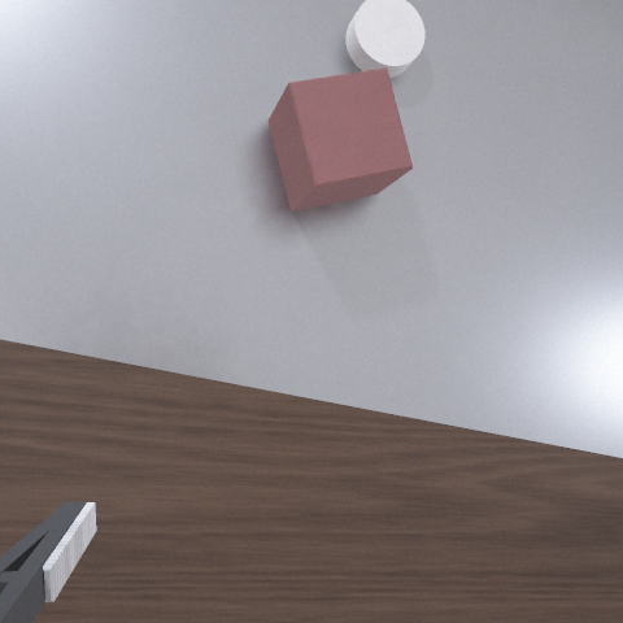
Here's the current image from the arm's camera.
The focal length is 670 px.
The separation between the fingertips and the cube near <339, 138> measures 9.4 inches.
To aim the arm at the point at <221, 52>, jog it 2.2 inches left and 5.5 inches up.
The gap between the jaw tips and the cap near <386, 35> is about 12.7 inches.
I can touch the point at <567, 36> with my fingertips by moving 6.3 inches right, 6.4 inches up and 13.2 inches forward.
